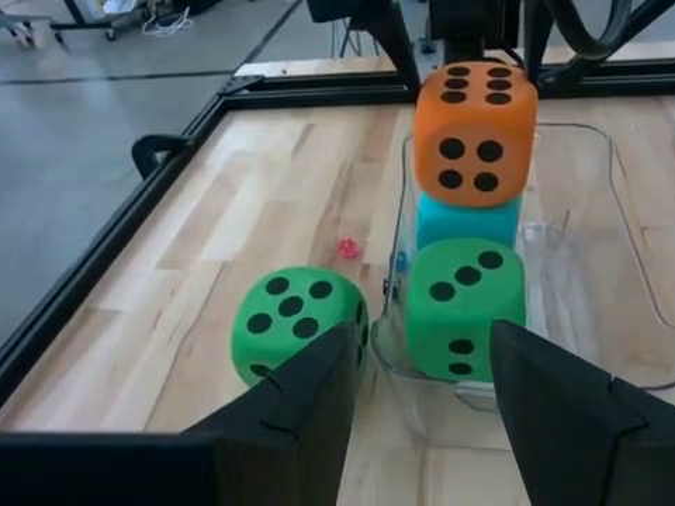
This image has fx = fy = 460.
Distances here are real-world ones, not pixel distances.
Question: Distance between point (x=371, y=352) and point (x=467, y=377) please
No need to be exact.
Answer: Approx. 3 inches.

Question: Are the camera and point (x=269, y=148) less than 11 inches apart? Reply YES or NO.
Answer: NO.

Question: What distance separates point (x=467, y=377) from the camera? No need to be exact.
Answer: Approx. 12 inches.

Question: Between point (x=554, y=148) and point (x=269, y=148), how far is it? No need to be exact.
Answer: Approx. 14 inches.

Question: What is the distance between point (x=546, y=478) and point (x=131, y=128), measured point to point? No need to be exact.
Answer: Approx. 131 inches.

